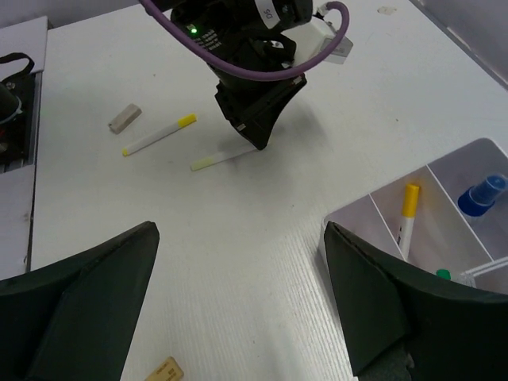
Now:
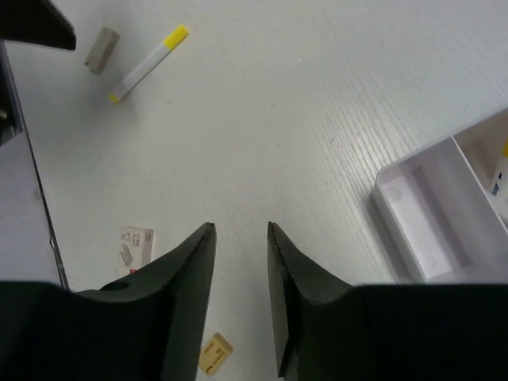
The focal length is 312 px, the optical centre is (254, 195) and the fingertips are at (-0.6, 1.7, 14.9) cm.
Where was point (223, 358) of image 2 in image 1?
[173, 379]
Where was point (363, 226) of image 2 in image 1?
[310, 271]
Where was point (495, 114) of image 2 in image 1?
[396, 181]
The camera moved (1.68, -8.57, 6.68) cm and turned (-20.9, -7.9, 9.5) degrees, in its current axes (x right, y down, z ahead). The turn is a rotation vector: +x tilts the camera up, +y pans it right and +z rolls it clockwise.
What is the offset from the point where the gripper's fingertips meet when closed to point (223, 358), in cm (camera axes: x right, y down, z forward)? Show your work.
Same point in image 1: (173, 379)
Lens distortion: small
Without the rotation = (173, 379) rotated by (20.9, 7.9, -9.5) degrees = (243, 252)
Disparity in y = 252 - 358 = -106 px
Pixels from centre = 252 - 195 = 57 px
Depth = (focal length × move down - pixels from centre × move ahead) / disparity = (312 × (-8.57) - 57 × 6.68) / (-106) = (-2673.84 - 380.76) / (-106) = -3054.6 / (-106) = 28.8 cm
Right of the camera ≈ -2.9 cm
Down from the camera ≈ 15.2 cm
From the fingertips = (right, down, depth) - fingertips = (-2.9, 15.2, 28.8) - (-0.6, 1.7, 14.9) = (-2.3, 13.5, 13.9) cm
Between the fingers? no
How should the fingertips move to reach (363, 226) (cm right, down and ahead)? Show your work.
Same point in image 1: (310, 271)
Lens distortion: small
Without the rotation = (310, 271) rotated by (20.9, 7.9, -9.5) degrees = (357, 142)
Disparity in y = 142 - 226 = -84 px
Pixels from centre = 142 - 195 = -53 px
Depth = (focal length × move down - pixels from centre × move ahead) / disparity = (312 × (-8.57) - (-53) × 6.68) / (-84) = (-2673.84 - (-354.04)) / (-84) = -2319.8 / (-84) = 27.6 cm
Right of the camera = (x - centre x) × depth / focal length = (363 - 254) × 27.6 / 312 = 9.6 cm
Down from the camera = (y - centre y) × depth / focal length = (226 - 195) × 27.6 / 312 = 2.7 cm
From the fingertips = (right, down, depth) - fingertips = (9.6, 2.7, 27.6) - (-0.6, 1.7, 14.9) = (10.2, 1.0, 12.7) cm
Between the fingers? no
